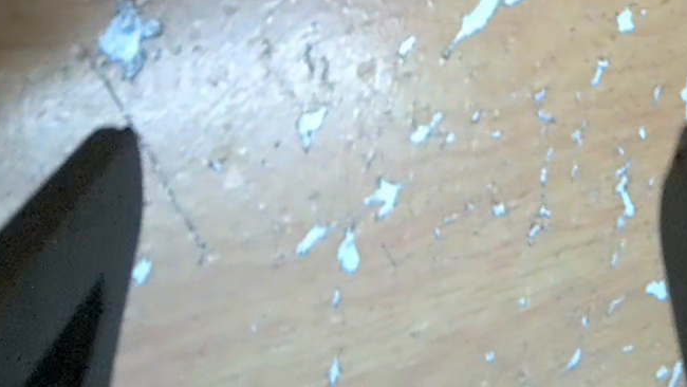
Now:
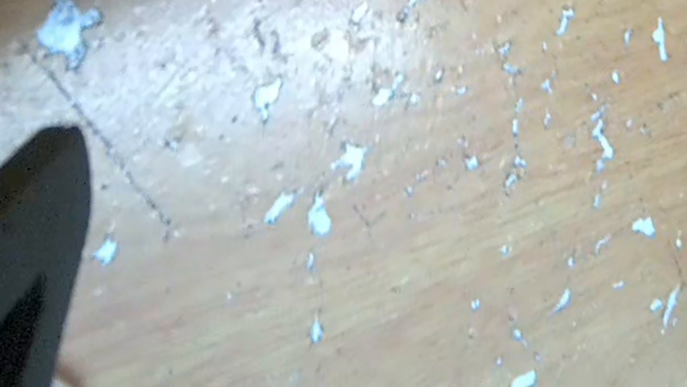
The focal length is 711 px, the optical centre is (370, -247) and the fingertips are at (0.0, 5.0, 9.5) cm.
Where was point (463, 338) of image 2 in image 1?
out of view
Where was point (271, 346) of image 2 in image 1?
[289, 383]
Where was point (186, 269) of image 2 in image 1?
[215, 296]
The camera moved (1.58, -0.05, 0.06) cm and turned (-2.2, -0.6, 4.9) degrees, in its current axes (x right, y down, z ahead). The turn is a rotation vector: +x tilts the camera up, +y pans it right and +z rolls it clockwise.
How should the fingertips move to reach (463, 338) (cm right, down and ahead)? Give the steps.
Match in image 1: out of view, so can't triangulate
Depth ≈ 17.4 cm
Right of the camera ≈ 2.3 cm
Down from the camera ≈ 13.4 cm
Offset = (right, down, depth) − fingertips = (2.3, 13.4, 17.4) − (0.0, 5.0, 9.5) = (2.3, 8.4, 7.9) cm
Between the fingers? no
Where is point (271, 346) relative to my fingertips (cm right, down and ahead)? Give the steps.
Match in image 1: (289, 383)
Lens distortion: small
Without the rotation = (289, 383) rotated by (2.2, 0.6, -4.9) degrees = (350, 340)
Shift in x = 350 − 271 = 79 px
Pixels from centre = 350 − 370 = -20 px
Depth = (focal length × move right − pixels from centre × move ahead) / shift = (711 × 1.58 − (-20) × 0.06) / 79 = (1123.38 − (-1.2)) / 79 = 1124.58 / 79 = 14.2 cm
Right of the camera ≈ -2.0 cm
Down from the camera ≈ 11.1 cm
Offset = (right, down, depth) − fingertips = (-2.0, 11.1, 14.2) − (0.0, 5.0, 9.5) = (-2.0, 6.1, 4.7) cm
Between the fingers? no
